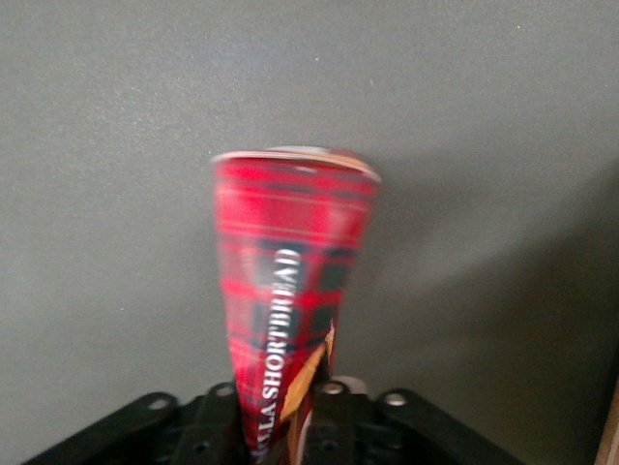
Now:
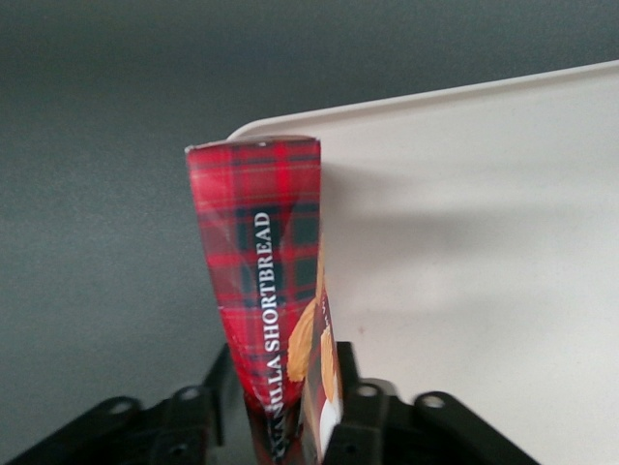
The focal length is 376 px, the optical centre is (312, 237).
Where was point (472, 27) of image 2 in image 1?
out of view
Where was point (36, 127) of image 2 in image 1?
out of view
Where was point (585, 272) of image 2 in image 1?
out of view
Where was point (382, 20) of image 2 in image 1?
out of view
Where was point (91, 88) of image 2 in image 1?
out of view
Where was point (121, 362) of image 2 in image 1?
out of view
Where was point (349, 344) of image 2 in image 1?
on the gripper
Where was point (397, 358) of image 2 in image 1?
out of view
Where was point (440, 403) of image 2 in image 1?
on the gripper
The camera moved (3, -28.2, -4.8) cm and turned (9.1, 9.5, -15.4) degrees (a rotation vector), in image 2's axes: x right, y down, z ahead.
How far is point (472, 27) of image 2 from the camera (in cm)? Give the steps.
Match in image 1: out of view, so can't triangulate
Depth by eye ≈ 21.9 cm
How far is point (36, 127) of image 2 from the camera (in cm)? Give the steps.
Match in image 1: out of view, so can't triangulate
Depth by eye ≈ 20.4 cm
